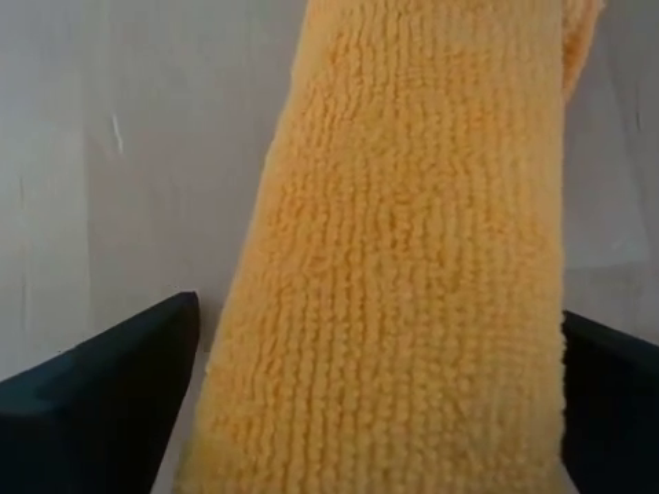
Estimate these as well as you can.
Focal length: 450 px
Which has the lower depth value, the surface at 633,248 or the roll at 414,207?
the roll at 414,207
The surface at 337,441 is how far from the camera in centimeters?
about 6.3 cm
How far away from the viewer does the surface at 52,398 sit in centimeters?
about 5.7 cm
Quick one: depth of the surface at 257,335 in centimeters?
about 6.8 cm
